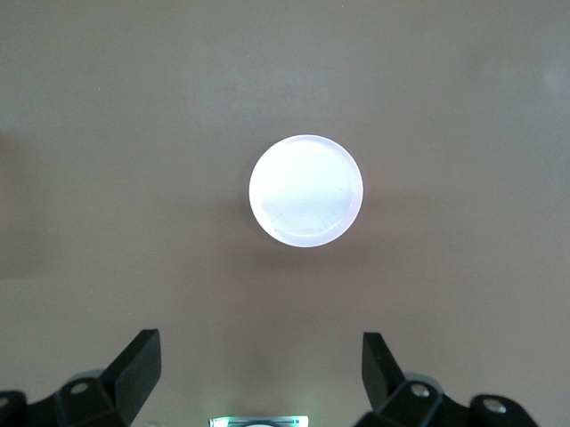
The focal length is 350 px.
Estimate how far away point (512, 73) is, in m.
0.54
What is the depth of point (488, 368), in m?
0.64
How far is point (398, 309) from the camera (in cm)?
61.8
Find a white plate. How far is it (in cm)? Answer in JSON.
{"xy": [305, 184], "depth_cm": 56.9}
